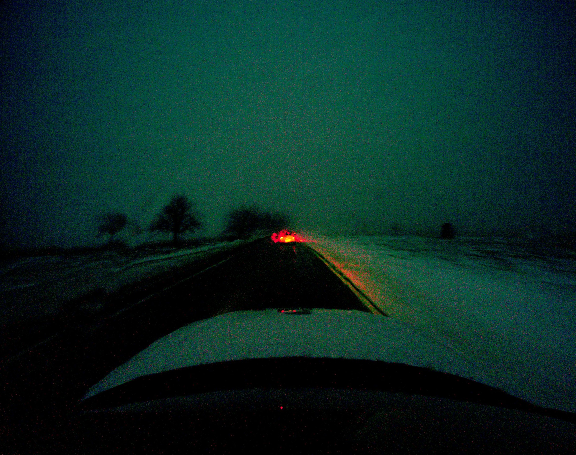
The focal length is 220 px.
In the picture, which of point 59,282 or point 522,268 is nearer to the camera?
point 59,282

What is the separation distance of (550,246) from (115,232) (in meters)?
44.3

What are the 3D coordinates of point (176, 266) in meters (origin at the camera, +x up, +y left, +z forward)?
(-1.65, 4.77, 8.86)

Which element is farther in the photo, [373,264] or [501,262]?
[501,262]

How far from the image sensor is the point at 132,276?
7.41m

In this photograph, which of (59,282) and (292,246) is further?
(292,246)

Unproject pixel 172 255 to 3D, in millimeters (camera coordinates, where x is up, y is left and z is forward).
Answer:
(-2111, 8669, 15596)

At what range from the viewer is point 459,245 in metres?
19.2

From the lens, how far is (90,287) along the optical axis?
6.10 metres

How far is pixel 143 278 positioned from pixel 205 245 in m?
20.7

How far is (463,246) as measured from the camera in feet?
59.9

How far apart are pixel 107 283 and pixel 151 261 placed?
18.4ft

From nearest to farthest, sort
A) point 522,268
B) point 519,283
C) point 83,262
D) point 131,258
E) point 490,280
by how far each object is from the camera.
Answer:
1. point 519,283
2. point 490,280
3. point 522,268
4. point 83,262
5. point 131,258

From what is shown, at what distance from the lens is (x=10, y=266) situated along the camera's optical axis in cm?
1241

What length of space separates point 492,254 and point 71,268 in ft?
75.9

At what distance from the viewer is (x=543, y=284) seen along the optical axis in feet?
20.4

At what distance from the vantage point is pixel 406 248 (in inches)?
707

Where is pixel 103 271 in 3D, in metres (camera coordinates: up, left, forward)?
(-1.91, 8.16, 9.31)

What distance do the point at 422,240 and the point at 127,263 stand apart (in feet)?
98.1

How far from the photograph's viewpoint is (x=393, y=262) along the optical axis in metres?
10.5

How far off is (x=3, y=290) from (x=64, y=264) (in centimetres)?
677

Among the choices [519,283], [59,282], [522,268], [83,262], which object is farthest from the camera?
[83,262]

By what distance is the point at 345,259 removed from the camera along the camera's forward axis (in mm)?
10451
